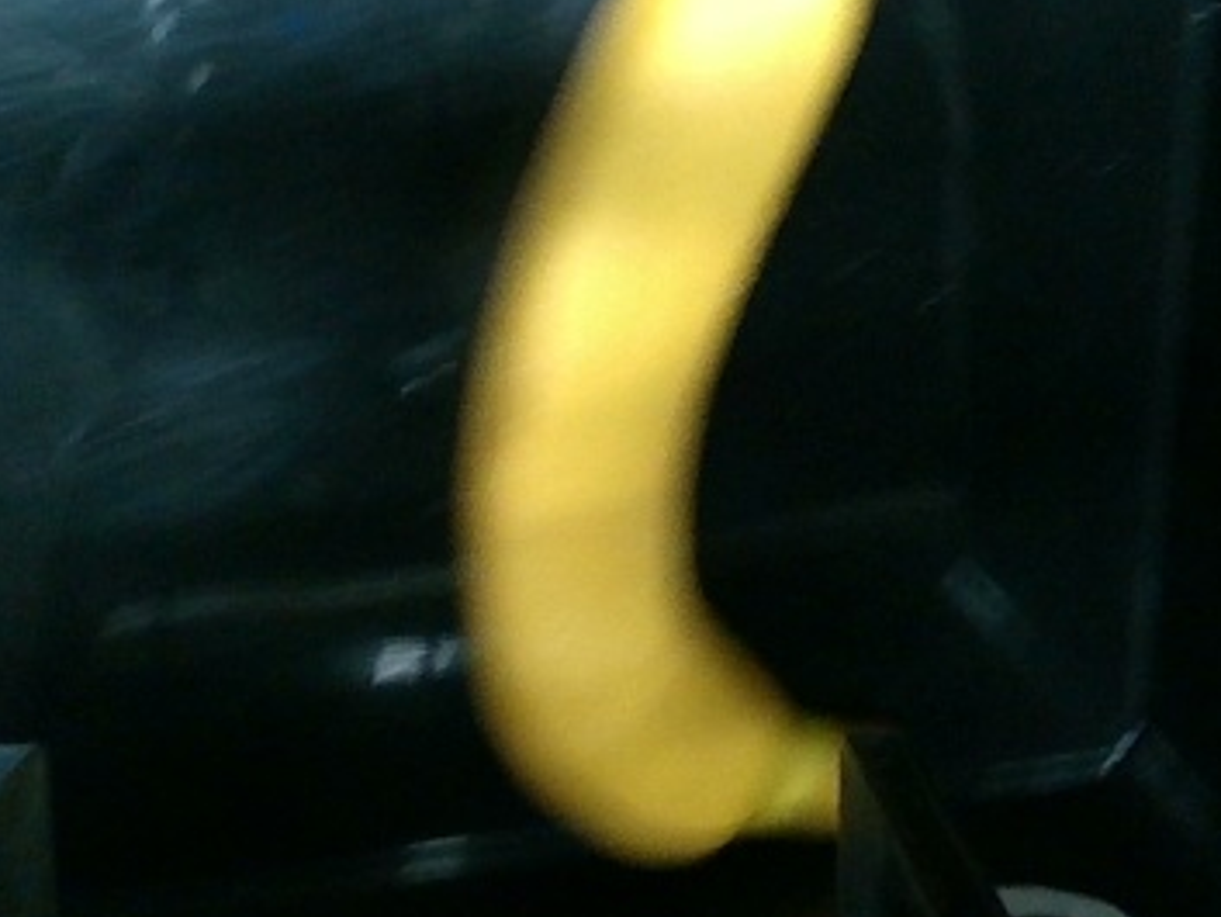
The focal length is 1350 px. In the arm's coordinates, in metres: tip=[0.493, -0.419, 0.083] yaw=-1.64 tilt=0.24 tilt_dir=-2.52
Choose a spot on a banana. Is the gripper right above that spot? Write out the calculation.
Banana: pixel (631, 714)
Going straight down, the gripper lands at: (403, 470)
Gap right in the image ≈ 0.037 m
Gap up in the image ≈ -0.036 m
Image right, in the arm's axes = (cos(yaw), sin(yaw)) = (cos(-1.64), sin(-1.64)) = (-0.069, -0.998)
Image up, in the arm's axes = (-sin(yaw), cos(yaw)) = (0.998, -0.069)
Move = gap right × image right + gap up × image up = 0.037 × (-0.069, -0.998) + (-0.036) × (0.998, -0.069) = (-0.038, -0.034) m
Target = tip + move = (0.493, -0.419) + (-0.038, -0.034) = (0.455, -0.453) m
Length of the move = √((-0.038)² + (-0.034)²) = 0.051 m
Lined up (within 0.02 m)? 0.051 ≥ 0.02, so no
